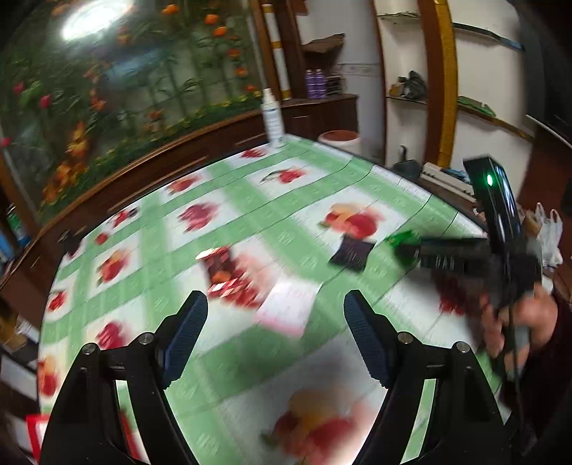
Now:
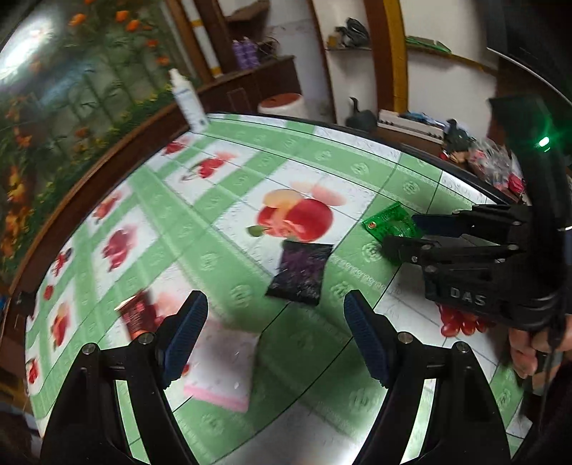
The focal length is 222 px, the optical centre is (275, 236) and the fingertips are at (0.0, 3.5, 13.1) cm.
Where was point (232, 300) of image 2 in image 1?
[302, 264]
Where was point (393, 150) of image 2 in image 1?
[426, 192]
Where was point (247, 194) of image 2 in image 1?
[318, 201]
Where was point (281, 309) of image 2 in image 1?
[337, 272]
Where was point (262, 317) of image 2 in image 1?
[323, 276]
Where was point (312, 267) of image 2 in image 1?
[360, 253]
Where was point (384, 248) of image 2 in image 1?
[402, 250]
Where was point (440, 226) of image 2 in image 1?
[438, 242]
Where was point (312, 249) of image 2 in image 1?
[361, 243]
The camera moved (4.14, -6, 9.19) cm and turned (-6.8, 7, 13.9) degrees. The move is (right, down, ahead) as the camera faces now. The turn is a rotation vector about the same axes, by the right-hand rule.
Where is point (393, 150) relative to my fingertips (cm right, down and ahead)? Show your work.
In image 1: (426, 192)
Lens distortion: too large to triangulate
Estimated depth ≈ 23.7 cm
Right of the camera ≈ 15.0 cm
Down from the camera ≈ -10.9 cm
From the fingertips = (right, down, depth) - fingertips = (15.0, -10.9, 23.7) - (0.0, 3.5, 13.1) = (15.0, -14.4, 10.6) cm
Between the fingers? no
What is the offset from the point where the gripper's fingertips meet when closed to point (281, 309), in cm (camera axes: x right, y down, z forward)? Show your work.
In image 1: (337, 272)
Lens distortion: small
With the camera's turn undone = (337, 272) rotated by (6.8, -7, -13.9) degrees = (312, 233)
Disparity in y = 233 - 309 = -76 px
Pixels from centre = 233 - 236 = -3 px
Depth = (focal length × move down - pixels from centre × move ahead) / disparity = (222 × (-6) - (-3) × 9.19) / (-76) = (-1332 - (-27.57)) / (-76) = -1304.43 / (-76) = 17.2 cm
Right of the camera ≈ 0.5 cm
Down from the camera ≈ 5.8 cm
From the fingertips = (right, down, depth) - fingertips = (0.5, 5.8, 17.2) - (0.0, 3.5, 13.1) = (0.5, 2.3, 4.1) cm
Between the fingers? no
